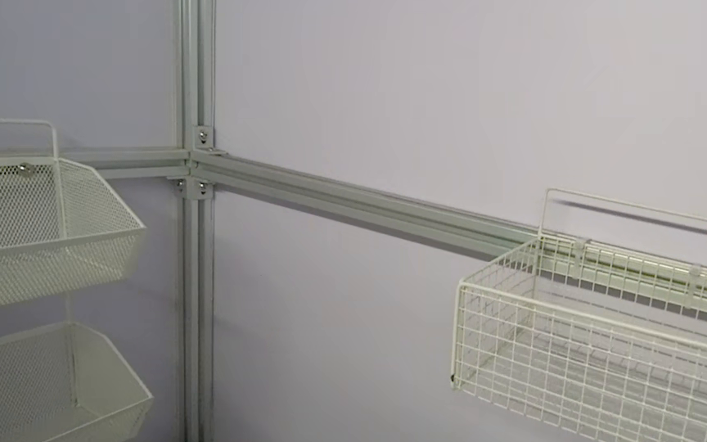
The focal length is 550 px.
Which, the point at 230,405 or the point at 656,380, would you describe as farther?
the point at 230,405

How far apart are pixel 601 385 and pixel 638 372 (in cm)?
4.1

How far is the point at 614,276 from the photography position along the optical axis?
0.444m

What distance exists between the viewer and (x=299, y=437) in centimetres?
76.5

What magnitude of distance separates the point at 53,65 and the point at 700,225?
65.3cm

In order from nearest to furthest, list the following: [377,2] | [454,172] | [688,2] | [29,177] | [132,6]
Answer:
[688,2], [454,172], [377,2], [29,177], [132,6]

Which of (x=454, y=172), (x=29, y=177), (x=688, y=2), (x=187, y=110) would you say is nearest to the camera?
(x=688, y=2)

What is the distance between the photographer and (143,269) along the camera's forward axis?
0.792m

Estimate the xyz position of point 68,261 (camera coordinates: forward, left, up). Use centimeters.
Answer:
(55.5, 23.4, -3.6)

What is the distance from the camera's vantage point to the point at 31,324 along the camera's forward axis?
0.679 metres

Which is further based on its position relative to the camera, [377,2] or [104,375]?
[104,375]

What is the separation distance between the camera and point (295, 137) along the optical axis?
0.696 metres

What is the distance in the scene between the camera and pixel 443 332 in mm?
595

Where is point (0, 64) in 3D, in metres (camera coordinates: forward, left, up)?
(0.640, 0.320, 0.136)

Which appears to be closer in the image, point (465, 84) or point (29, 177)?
point (465, 84)

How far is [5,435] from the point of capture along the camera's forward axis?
0.663 m

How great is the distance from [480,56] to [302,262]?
330 millimetres

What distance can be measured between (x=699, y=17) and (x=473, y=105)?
213 millimetres

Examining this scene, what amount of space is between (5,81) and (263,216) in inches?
10.60

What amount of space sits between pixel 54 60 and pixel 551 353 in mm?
581

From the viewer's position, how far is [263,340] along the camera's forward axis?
0.783 m

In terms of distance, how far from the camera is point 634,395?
1.506 feet

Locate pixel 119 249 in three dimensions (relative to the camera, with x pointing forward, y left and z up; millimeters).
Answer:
(584, 205, -27)
